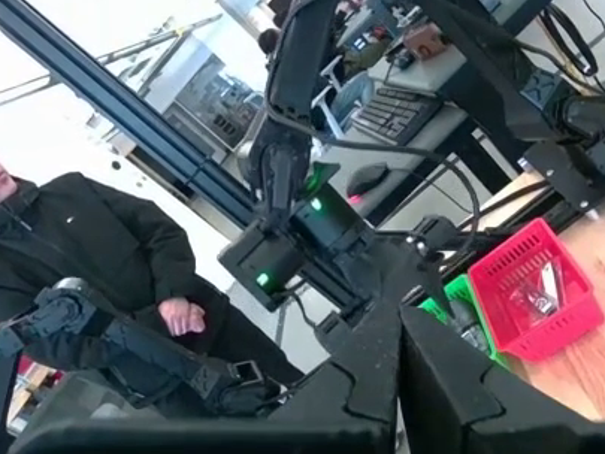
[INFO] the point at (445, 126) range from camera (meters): 0.967
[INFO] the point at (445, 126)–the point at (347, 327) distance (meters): 0.632
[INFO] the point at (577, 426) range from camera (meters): 0.035
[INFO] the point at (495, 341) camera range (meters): 0.493
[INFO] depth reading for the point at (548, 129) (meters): 0.534
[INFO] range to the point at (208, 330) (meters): 1.314
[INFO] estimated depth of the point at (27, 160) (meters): 3.572
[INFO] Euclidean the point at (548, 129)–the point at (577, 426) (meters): 0.578
